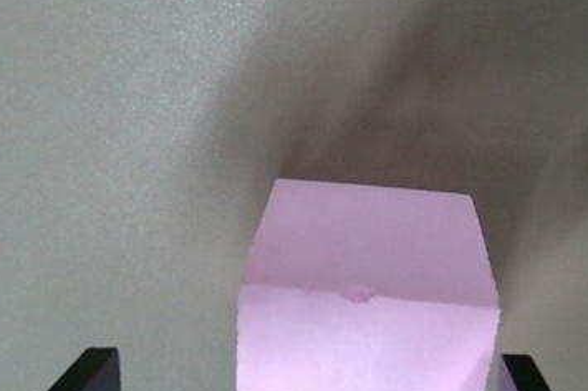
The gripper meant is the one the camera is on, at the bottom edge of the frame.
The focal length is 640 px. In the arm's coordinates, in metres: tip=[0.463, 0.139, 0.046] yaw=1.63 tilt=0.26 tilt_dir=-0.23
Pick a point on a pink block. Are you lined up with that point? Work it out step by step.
Pink block: at (366, 332)
Where the gripper would land: (309, 385)
Gap right in the picture ≈ 0.015 m
Gap up in the picture ≈ 0.020 m
Picture right, in the arm's axes = (cos(yaw), sin(yaw)) = (cos(1.63), sin(1.63)) = (-0.059, 0.998)
Picture up, in the arm's axes = (-sin(yaw), cos(yaw)) = (-0.998, -0.059)
Move = gap right * picture right + gap up * picture up = 0.015 * (-0.059, 0.998) + 0.020 * (-0.998, -0.059) = (-0.021, 0.014) m
Target = tip + move = (0.463, 0.139) + (-0.021, 0.014) = (0.442, 0.153) m
Distance to move = sqrt((-0.021)^2 + 0.014^2) = 0.025 m
Lined up (within 0.02 m)? 0.025 >= 0.02, so no
